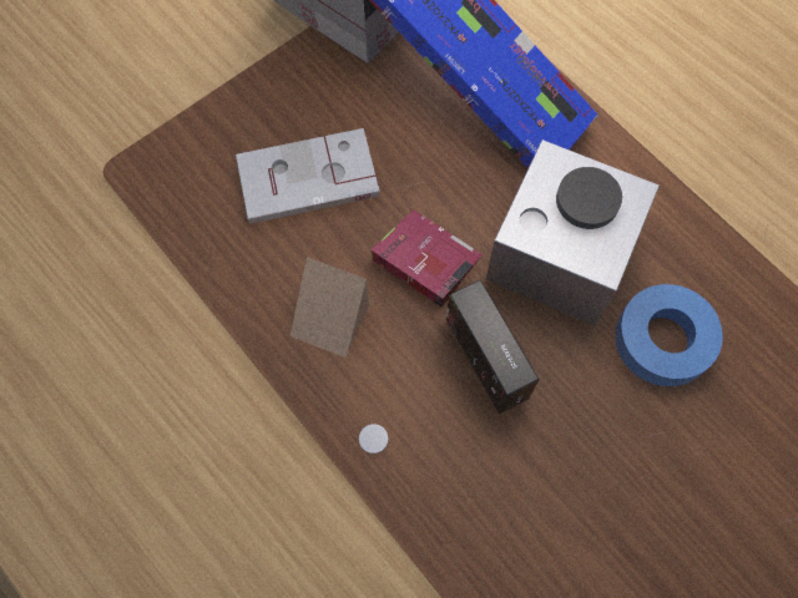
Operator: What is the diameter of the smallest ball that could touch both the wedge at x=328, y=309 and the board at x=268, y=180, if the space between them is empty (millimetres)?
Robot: 58
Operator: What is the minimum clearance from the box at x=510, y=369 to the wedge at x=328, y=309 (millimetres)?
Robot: 55
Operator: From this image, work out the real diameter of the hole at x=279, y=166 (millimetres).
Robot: 12
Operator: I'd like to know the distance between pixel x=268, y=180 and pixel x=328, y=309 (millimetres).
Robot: 119
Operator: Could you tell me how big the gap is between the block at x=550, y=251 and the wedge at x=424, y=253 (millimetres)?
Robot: 10
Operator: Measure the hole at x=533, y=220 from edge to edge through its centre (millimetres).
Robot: 18
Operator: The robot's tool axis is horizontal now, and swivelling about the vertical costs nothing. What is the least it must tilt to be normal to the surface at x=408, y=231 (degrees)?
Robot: 71
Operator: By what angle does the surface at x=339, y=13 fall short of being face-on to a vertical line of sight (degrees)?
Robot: 90
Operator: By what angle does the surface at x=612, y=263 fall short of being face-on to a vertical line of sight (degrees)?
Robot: 0
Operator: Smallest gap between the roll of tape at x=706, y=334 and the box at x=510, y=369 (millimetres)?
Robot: 71
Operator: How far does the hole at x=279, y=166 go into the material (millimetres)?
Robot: 7
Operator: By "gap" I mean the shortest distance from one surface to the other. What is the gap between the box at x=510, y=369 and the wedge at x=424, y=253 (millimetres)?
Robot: 10
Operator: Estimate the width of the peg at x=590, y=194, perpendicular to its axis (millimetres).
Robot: 41
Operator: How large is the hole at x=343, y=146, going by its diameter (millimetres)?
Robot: 9
